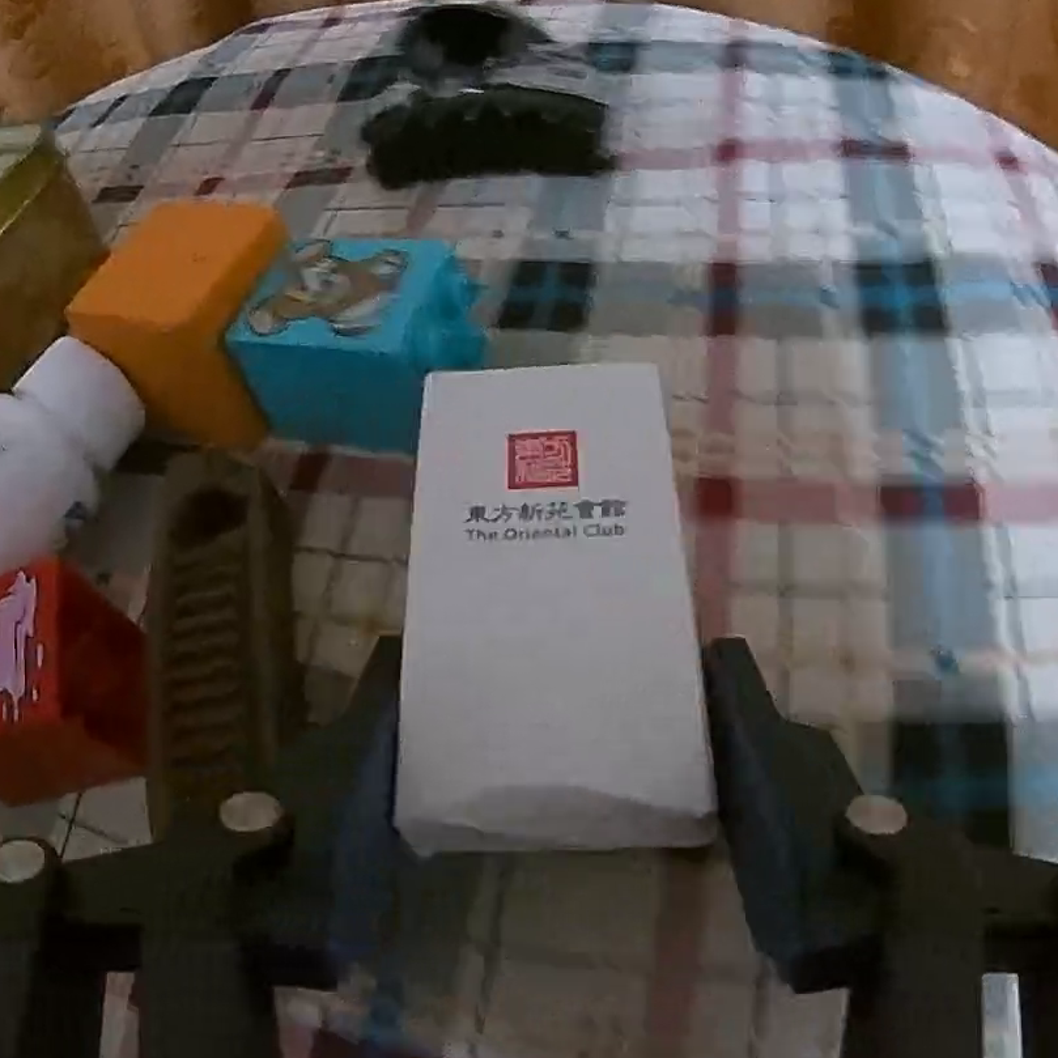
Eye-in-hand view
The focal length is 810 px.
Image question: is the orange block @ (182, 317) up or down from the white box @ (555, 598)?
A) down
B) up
B
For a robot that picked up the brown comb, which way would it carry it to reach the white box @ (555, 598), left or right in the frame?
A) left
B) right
B
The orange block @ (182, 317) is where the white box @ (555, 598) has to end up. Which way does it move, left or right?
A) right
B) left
B
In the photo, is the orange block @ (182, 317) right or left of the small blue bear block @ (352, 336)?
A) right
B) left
B
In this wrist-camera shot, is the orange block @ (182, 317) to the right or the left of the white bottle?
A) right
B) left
A
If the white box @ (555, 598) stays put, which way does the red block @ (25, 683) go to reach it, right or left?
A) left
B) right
B
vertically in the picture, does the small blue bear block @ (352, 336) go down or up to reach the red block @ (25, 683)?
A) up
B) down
B
